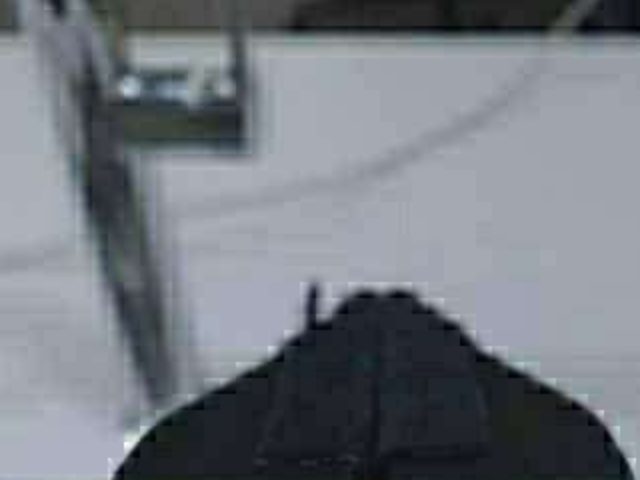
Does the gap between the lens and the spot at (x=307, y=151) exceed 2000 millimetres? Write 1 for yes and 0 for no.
0

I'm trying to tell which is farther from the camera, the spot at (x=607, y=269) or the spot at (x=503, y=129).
The spot at (x=503, y=129)

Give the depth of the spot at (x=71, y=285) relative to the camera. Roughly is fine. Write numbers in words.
Seven hundred forty-two millimetres

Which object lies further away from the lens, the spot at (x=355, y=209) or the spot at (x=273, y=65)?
The spot at (x=273, y=65)

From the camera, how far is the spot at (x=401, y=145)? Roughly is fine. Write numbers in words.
Eight hundred thirty-one millimetres

